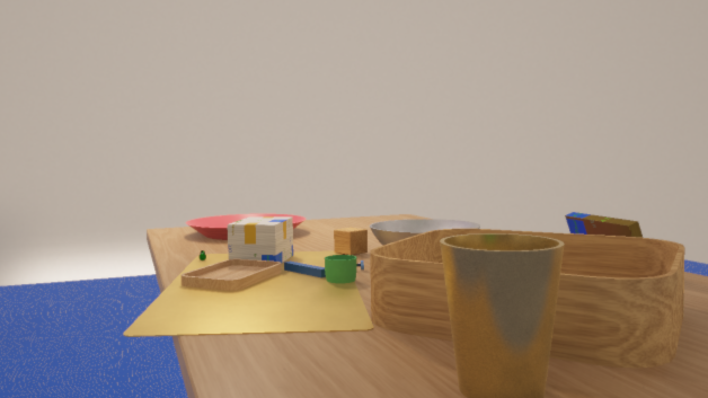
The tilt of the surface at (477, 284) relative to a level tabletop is 83°.
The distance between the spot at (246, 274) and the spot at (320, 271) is 11 cm.
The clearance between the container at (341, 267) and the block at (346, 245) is 17 cm.
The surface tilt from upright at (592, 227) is 19°.
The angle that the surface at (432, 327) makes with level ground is 90°.
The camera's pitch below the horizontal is 5°.
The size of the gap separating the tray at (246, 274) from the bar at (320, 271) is 1 cm.
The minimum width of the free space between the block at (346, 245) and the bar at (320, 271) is 14 cm.
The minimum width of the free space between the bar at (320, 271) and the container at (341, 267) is 1 cm.
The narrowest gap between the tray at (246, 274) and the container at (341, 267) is 8 cm.
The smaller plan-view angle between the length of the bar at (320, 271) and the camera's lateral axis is 44°.
